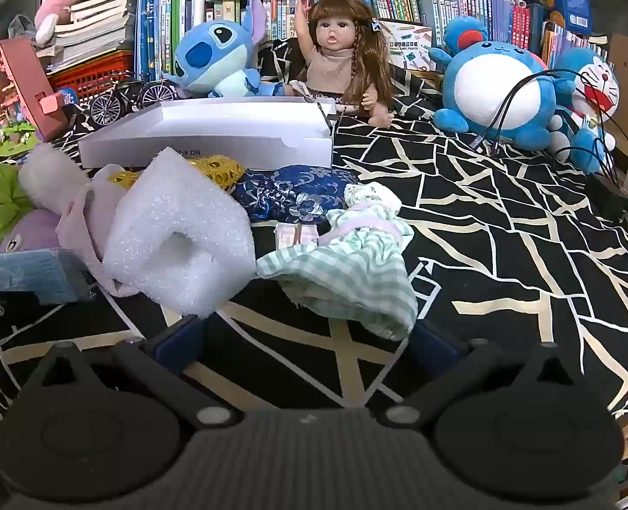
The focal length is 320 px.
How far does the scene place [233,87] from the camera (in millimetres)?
468

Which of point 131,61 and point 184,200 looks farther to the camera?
point 131,61

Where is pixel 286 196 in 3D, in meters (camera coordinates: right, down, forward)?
(-0.019, -0.039, 0.213)

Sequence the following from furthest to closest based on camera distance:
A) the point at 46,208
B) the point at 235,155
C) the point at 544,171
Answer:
the point at 544,171 → the point at 235,155 → the point at 46,208

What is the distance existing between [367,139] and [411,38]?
31.7 centimetres

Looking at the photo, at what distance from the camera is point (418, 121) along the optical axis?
19.86 inches

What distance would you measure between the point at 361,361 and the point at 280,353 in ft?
0.12

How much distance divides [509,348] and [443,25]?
2.075ft

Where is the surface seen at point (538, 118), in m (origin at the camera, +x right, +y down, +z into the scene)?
(0.354, -0.209, 0.386)

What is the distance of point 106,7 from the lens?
1.330 feet

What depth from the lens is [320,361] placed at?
14.2 centimetres

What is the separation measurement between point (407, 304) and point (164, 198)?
4.08 inches

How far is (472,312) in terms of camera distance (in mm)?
165

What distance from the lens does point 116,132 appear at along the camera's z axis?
0.36m

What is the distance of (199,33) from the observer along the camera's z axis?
0.41 metres

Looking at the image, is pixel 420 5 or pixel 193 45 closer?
pixel 193 45

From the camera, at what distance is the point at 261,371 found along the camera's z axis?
0.445ft

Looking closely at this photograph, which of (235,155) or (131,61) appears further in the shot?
(131,61)

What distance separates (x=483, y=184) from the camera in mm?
314

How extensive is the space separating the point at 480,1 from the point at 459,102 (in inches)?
12.48

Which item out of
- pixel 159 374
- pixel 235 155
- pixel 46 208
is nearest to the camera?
pixel 159 374

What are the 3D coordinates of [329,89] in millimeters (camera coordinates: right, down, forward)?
(26, -272, 488)

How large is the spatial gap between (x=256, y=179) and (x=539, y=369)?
0.21 metres
